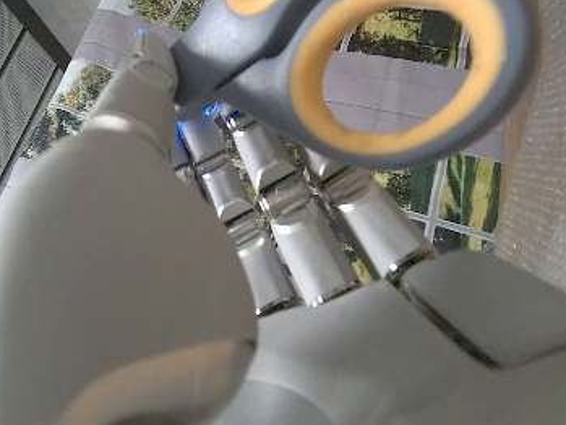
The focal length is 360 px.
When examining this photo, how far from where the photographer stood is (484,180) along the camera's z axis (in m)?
0.603

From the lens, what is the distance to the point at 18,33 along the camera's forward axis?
4.132 feet

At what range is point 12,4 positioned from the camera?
1.217 meters

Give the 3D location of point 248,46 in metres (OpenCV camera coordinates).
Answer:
(-0.009, -0.036, 0.086)

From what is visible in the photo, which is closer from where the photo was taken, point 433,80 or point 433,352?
point 433,352

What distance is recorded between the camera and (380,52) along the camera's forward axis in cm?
70.4

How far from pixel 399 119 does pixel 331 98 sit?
12.1 centimetres

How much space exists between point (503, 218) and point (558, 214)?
0.141 meters

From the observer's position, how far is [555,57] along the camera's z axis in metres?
0.470

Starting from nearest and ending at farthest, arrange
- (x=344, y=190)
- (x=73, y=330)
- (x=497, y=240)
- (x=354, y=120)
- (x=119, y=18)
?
(x=73, y=330) < (x=344, y=190) < (x=497, y=240) < (x=354, y=120) < (x=119, y=18)

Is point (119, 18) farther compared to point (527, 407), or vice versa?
point (119, 18)

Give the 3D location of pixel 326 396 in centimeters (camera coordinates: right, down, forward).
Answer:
(0.6, 2.7, 5.8)

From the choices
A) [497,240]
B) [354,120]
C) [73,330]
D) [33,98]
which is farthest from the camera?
[33,98]

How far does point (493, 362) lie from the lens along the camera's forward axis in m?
0.061

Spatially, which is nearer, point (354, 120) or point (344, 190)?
point (344, 190)

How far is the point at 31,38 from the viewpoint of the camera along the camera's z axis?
1.309 metres

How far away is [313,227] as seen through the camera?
4.28 inches

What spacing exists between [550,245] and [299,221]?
40.1cm

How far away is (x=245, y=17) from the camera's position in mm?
86

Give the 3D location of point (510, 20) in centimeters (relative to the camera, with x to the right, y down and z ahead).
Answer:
(3.7, -2.9, 6.6)

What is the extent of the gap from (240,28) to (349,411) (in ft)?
0.256

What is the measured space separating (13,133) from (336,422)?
1654 millimetres

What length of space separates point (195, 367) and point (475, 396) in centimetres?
4.1
